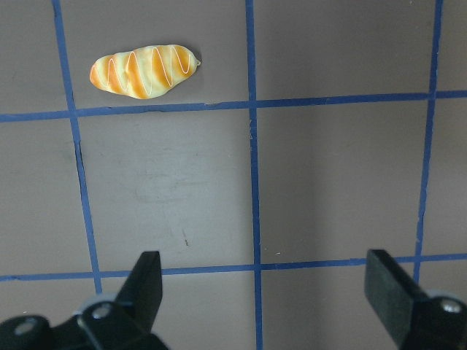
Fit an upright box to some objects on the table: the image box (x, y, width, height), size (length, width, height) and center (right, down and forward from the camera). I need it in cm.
1. yellow bread roll: [90, 44, 111, 55]; [13.3, 5.8, 3.8]; [-10.9, -12.6, 42.7] cm

